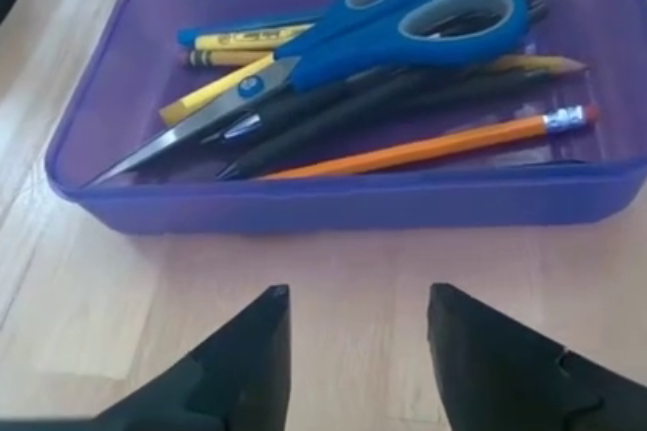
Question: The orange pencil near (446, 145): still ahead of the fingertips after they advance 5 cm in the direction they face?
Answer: Yes

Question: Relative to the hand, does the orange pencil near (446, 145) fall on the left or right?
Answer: right

